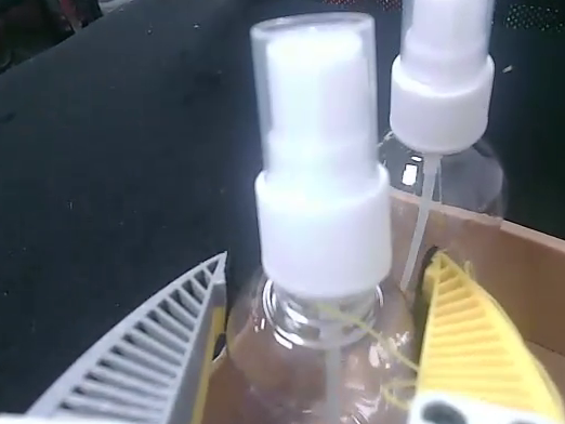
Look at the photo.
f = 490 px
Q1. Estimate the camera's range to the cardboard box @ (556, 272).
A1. 163 mm

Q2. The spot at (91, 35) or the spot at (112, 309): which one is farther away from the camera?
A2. The spot at (91, 35)

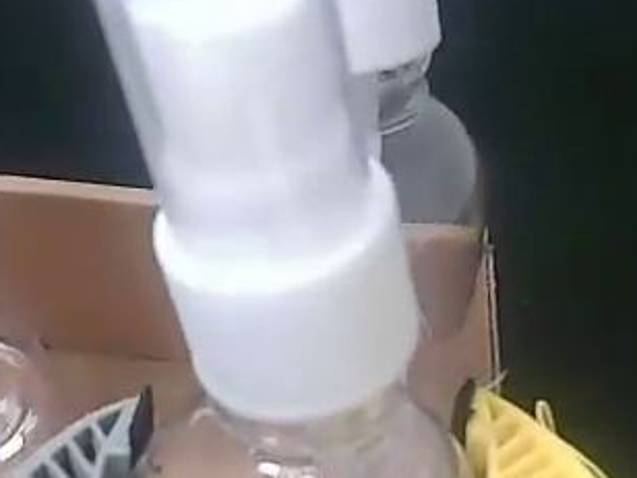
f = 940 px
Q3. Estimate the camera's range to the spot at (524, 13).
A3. 360 mm

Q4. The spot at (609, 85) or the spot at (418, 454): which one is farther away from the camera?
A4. The spot at (609, 85)

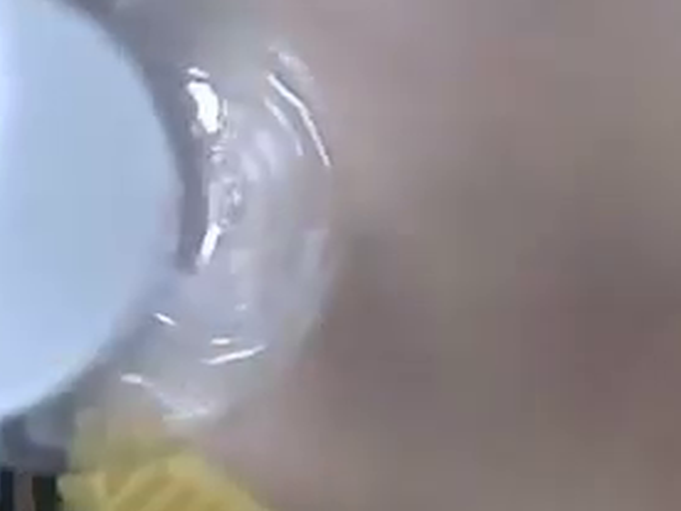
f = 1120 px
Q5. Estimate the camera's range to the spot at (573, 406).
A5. 167 mm

